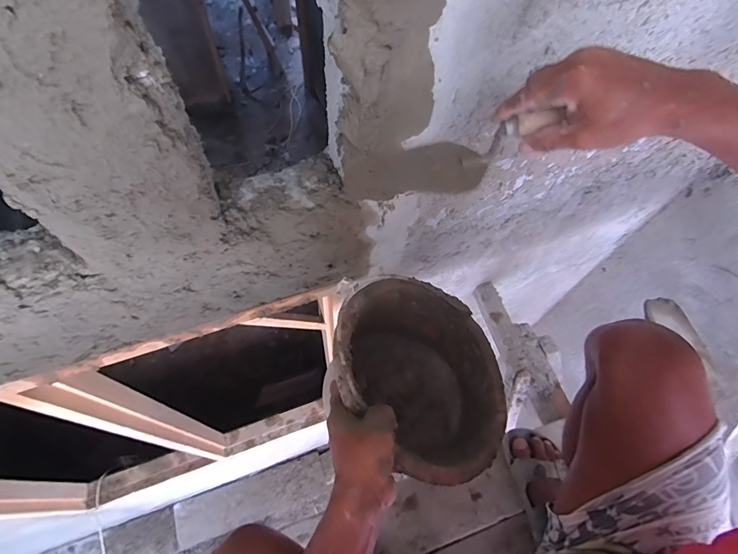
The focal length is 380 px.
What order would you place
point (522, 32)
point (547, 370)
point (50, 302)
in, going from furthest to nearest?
point (547, 370)
point (50, 302)
point (522, 32)

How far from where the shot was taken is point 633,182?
0.783 meters

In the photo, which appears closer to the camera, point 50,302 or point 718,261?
point 50,302

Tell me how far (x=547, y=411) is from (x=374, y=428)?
2.071 feet

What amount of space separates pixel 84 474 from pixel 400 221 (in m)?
2.008

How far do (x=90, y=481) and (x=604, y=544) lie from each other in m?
2.085

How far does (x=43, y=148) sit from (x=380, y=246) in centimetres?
42.7

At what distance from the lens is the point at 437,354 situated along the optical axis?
0.593 metres

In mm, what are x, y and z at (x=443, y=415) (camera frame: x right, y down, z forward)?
(106, 196, 543)

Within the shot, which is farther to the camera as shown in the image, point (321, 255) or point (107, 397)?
point (107, 397)

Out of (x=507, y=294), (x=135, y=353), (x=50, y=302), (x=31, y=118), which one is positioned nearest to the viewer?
(x=31, y=118)

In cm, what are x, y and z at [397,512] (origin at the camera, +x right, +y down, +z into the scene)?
(5.0, 40.9, 66.5)

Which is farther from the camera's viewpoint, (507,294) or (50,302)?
(507,294)

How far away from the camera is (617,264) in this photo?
1.135 meters

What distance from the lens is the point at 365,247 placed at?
619 mm

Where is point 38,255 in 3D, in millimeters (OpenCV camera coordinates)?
(-389, -25, 451)

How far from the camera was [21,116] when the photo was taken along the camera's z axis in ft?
0.933

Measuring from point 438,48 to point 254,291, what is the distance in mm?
430

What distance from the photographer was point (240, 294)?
60.3cm

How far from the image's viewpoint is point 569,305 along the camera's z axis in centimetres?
139.4

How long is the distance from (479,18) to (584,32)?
160 mm

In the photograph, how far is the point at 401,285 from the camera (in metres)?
0.513

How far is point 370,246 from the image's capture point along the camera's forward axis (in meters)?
0.622
